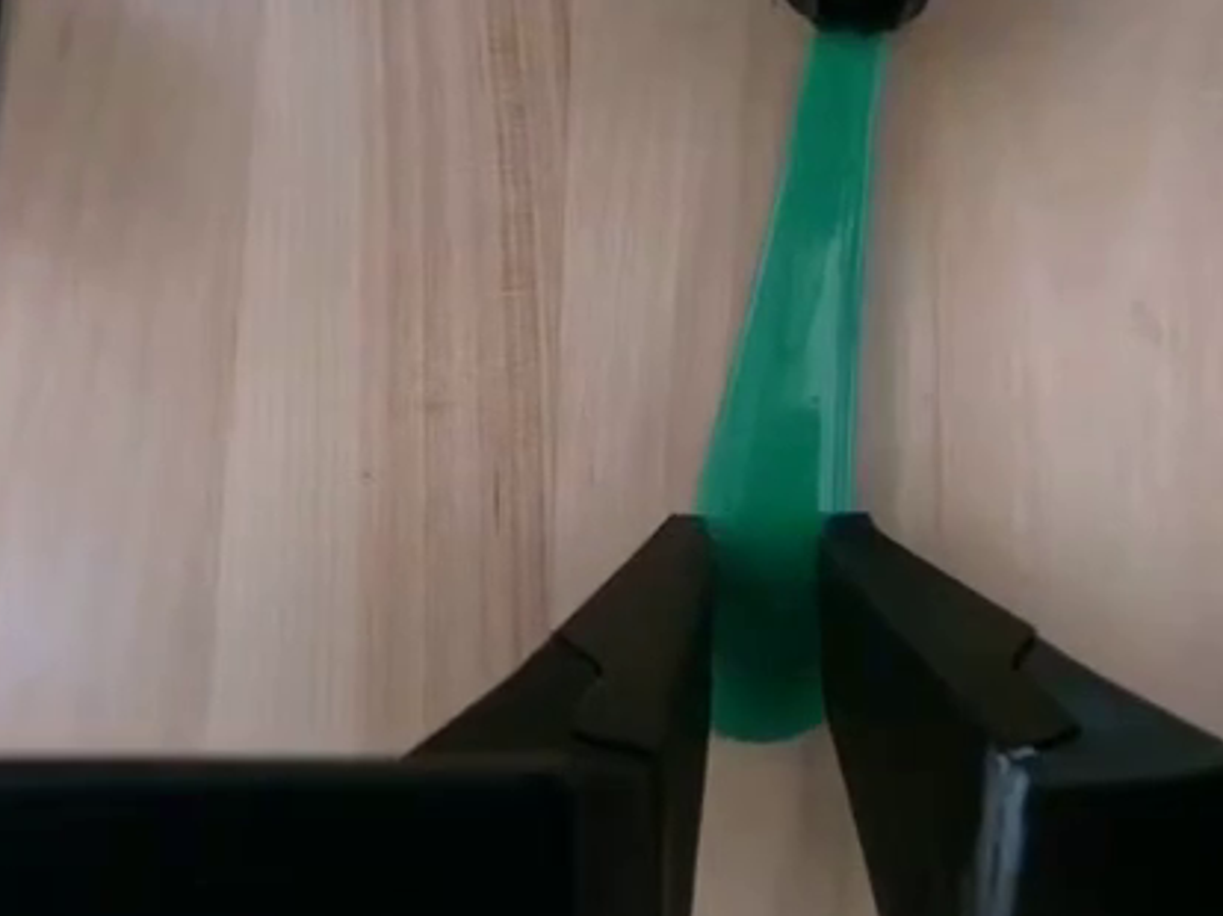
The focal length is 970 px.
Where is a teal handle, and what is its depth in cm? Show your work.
Location: (781, 474)
Edges: (757, 741), (807, 60)
Span in the image = √((807 - 757)² + (741 - 60)²) = 683 px
True span ≈ 7.8 cm
Distance = focal length × true span / span in the image = 970 × 7.8 / 683 = 11.1 cm
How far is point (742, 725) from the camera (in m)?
0.10
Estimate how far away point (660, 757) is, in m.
0.06
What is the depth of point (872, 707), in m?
0.09
